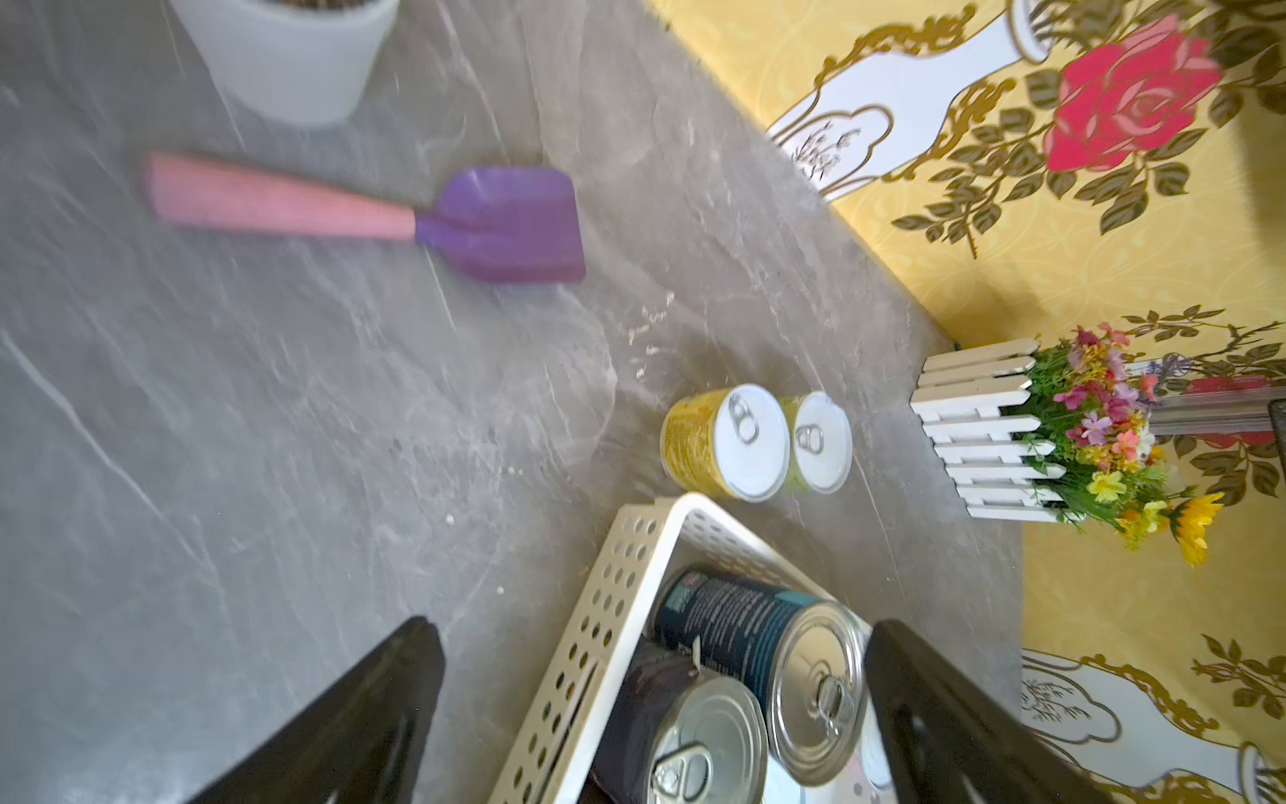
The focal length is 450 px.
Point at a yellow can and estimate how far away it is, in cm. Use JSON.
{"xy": [725, 433], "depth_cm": 30.0}
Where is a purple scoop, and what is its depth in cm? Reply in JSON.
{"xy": [502, 224], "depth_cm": 28.0}
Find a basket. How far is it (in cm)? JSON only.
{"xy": [667, 534], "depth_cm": 23.8}
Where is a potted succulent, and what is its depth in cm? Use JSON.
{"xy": [288, 54], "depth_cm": 18.2}
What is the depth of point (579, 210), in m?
0.329
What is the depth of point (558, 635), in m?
0.281
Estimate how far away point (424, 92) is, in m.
0.276
